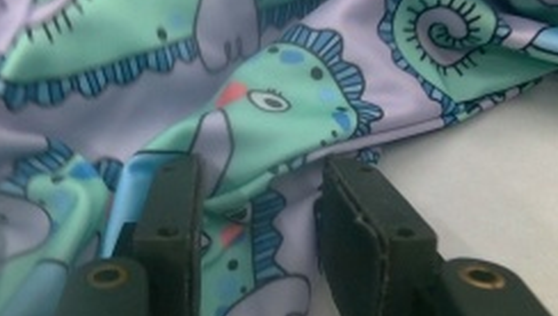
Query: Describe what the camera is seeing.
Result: A close-up view shows a bunched-up piece of fabric with a playful cartoon print in soft colours. Two dark gripper fingers reach in from the bottom of the view, in front of the fabric. A plain pale surface is visible on the right.
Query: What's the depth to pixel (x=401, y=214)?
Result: The depth of pixel (x=401, y=214) is 7.8 centimeters.
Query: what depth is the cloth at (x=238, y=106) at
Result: Along the camera's viewing axis, the cloth at (x=238, y=106) is 9.3 centimeters out.
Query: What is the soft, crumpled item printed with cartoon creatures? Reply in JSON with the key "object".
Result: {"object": "cloth"}
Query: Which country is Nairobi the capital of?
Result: Kenya
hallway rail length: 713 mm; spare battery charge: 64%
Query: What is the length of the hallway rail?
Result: 713 mm
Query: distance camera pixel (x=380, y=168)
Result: From the viewpoint of this photo, pixel (x=380, y=168) is 11.0 centimeters away.
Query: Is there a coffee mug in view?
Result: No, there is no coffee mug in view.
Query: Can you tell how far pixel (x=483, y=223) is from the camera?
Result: As far as I can tell, pixel (x=483, y=223) is 12.4 centimeters from the camera.
